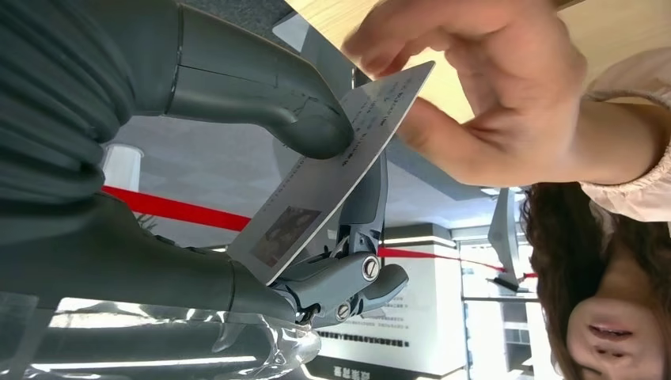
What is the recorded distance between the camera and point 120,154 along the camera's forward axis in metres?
2.535
